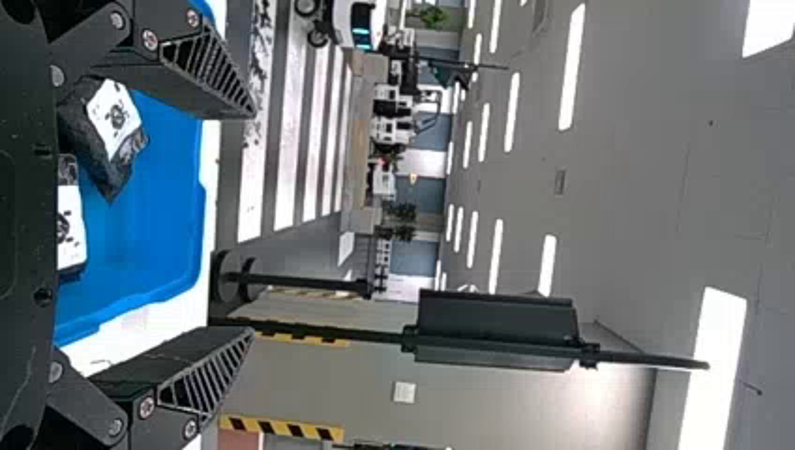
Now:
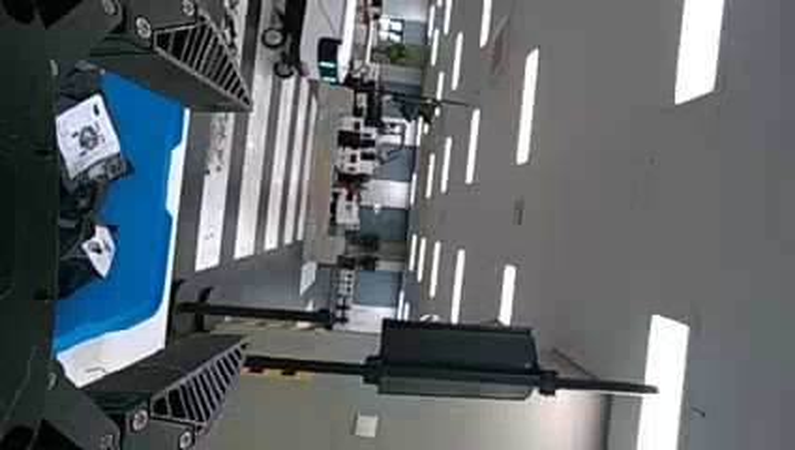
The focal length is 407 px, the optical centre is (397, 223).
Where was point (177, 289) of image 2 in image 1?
[221, 260]
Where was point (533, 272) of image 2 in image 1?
[574, 243]
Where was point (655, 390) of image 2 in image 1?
[705, 366]
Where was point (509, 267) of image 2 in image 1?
[549, 237]
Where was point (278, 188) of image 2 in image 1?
[315, 160]
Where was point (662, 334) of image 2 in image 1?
[716, 308]
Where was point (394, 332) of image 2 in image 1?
[431, 303]
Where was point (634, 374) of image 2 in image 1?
[683, 348]
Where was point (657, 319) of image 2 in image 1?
[710, 293]
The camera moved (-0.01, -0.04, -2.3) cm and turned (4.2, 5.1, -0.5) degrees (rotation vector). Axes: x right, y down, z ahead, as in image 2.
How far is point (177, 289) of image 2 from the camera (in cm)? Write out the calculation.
Match in image 1: (221, 260)
Lens distortion: small
With the camera's turn undone = (221, 260) rotated by (-4.2, -5.1, 0.5) degrees = (174, 291)
Shift in x = 174 - 177 = -3 px, too small to triangulate
Estimated depth ≈ 229.7 cm
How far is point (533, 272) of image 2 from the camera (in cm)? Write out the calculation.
Match in image 1: (574, 243)
Lens distortion: small
With the camera's turn undone = (574, 243) rotated by (-4.2, -5.1, 0.5) degrees = (533, 273)
Shift in y = 273 - 272 = 1 px, too small to triangulate
Estimated depth ≈ 401.7 cm
